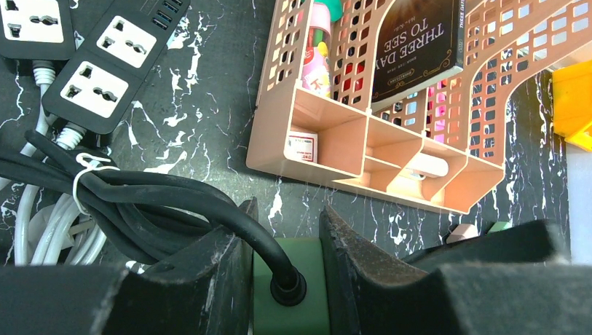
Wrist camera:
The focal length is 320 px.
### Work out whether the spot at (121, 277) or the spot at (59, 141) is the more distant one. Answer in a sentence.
Checking the spot at (121, 277) against the spot at (59, 141), the farther from the camera turns out to be the spot at (59, 141).

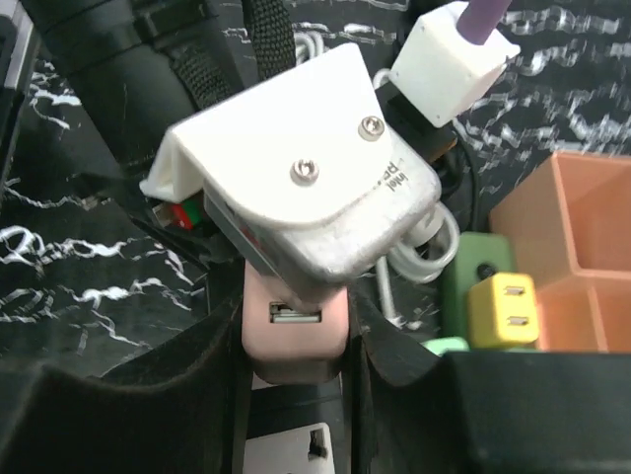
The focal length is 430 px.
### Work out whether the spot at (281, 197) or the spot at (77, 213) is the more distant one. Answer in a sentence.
Checking the spot at (281, 197) against the spot at (77, 213), the farther from the camera turns out to be the spot at (77, 213).

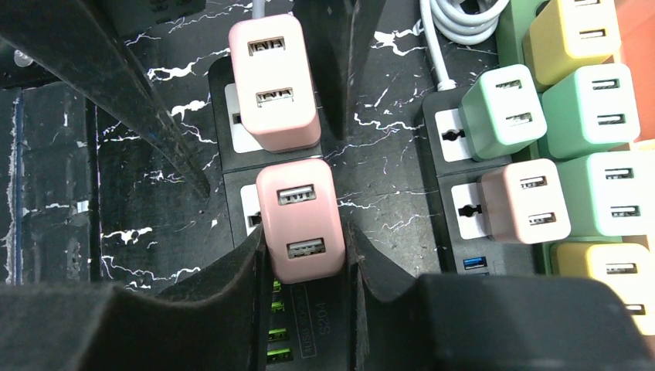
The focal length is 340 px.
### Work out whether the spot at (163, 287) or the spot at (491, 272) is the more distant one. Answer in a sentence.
Checking the spot at (163, 287) against the spot at (491, 272), the farther from the camera turns out to be the spot at (163, 287).

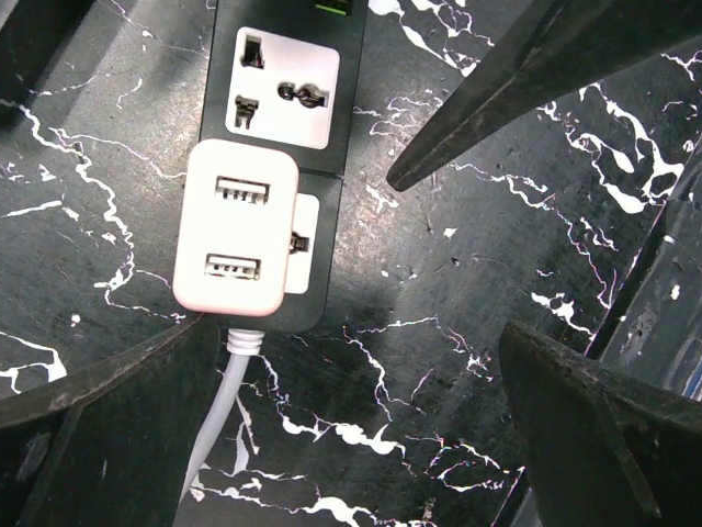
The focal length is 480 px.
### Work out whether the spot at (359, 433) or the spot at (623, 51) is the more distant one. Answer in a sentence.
Checking the spot at (359, 433) against the spot at (623, 51), the farther from the camera turns out to be the spot at (359, 433).

